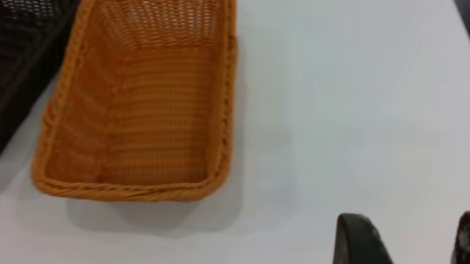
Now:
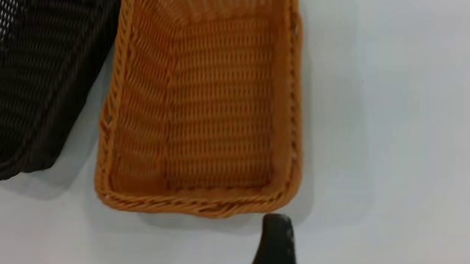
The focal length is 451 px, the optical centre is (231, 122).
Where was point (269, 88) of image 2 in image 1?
[207, 106]
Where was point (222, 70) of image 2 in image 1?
[165, 89]
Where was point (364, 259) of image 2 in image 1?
[285, 257]
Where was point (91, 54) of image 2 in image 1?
[40, 64]
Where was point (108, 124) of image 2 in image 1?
[50, 120]
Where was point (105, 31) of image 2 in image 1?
[57, 46]
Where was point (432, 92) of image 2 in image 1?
[349, 115]
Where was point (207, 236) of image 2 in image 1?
[138, 236]
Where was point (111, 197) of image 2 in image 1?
[45, 183]
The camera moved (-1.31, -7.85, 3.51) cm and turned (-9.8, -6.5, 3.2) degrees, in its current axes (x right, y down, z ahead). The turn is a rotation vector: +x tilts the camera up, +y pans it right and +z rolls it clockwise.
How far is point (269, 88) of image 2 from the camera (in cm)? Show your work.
Same point in image 1: (207, 106)
Lens distortion: small
Without the rotation = (207, 106) rotated by (9.8, 6.5, -3.2) degrees = (255, 27)
Parallax in y = 27 - 88 = -61 px
Pixels from centre = 27 - 122 = -95 px
Depth = (focal length * move down - pixels from centre * move ahead) / parallax = (451 * (-7.85) - (-95) * 3.51) / (-61) = (-3540.35 - (-333.45)) / (-61) = -3206.9 / (-61) = 52.6 cm
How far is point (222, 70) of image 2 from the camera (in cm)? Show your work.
Same point in image 1: (165, 89)
Lens distortion: small
Without the rotation = (165, 89) rotated by (9.8, 6.5, -3.2) degrees = (212, 13)
Parallax in y = 13 - 70 = -57 px
Pixels from centre = 13 - 122 = -109 px
Depth = (focal length * move down - pixels from centre * move ahead) / parallax = (451 * (-7.85) - (-109) * 3.51) / (-57) = (-3540.35 - (-382.59)) / (-57) = -3157.76 / (-57) = 55.4 cm
